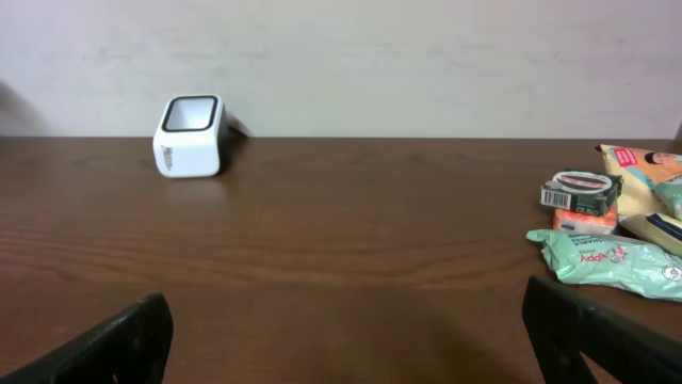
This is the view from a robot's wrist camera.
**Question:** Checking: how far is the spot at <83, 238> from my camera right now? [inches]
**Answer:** 15.1 inches

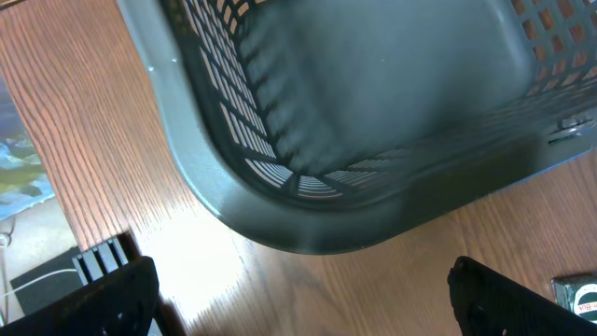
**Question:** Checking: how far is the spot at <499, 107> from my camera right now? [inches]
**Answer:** 16.1 inches

